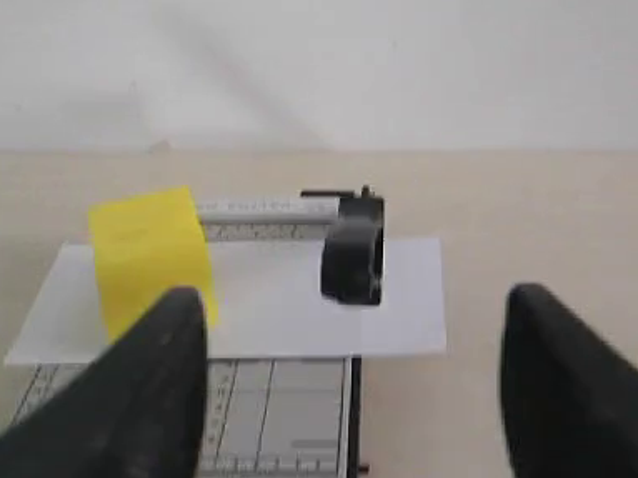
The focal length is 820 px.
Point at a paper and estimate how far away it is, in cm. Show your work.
Location: (149, 240)
Endpoints: (94, 271), (207, 255)
Span in pixels = √((207 - 94)² + (271 - 255)²) = 114 px
Real span ≈ 6.0 cm
Distance from the camera = focal length · real span / span in pixels = 820 · 6.0 / 114 = 43.2 cm
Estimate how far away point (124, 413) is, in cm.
8.2
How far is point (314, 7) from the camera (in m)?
0.663
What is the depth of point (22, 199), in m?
0.690
